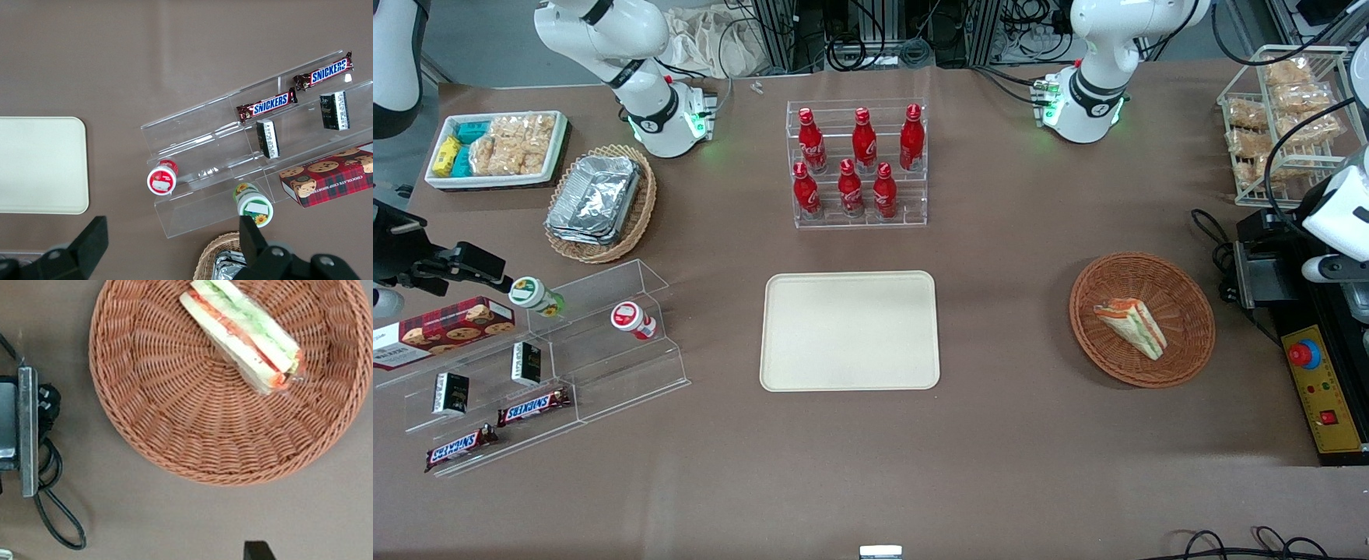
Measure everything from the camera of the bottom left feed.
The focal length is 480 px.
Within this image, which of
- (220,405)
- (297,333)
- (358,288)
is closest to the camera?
(358,288)

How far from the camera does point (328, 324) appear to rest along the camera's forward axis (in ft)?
1.666

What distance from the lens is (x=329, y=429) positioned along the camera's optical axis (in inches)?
19.80

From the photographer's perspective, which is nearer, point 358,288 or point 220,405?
point 358,288

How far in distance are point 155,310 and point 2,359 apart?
20.7 cm

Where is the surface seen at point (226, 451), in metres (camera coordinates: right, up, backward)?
(0.046, -0.036, -0.556)

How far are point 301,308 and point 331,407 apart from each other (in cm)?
11.1

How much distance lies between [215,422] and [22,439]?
0.219m

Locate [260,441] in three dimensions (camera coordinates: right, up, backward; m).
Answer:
(0.086, -0.025, -0.554)

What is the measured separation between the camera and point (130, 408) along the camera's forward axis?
1.767 ft

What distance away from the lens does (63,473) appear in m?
0.621

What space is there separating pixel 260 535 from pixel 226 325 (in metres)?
0.295

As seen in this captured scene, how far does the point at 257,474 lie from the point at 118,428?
0.163 m

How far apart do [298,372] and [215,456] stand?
0.440ft

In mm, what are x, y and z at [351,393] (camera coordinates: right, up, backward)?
(168, 28, -486)

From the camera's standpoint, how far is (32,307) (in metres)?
0.551

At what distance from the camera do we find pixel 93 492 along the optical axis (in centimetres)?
62.5

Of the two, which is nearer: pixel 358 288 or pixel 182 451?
pixel 358 288

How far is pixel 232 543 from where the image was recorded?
62.6 cm

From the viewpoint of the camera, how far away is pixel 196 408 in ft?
1.824

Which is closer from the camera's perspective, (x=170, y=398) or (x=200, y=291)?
(x=200, y=291)

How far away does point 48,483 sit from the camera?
0.623m

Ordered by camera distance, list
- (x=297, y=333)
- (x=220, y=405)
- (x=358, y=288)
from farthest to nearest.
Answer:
(x=220, y=405), (x=297, y=333), (x=358, y=288)
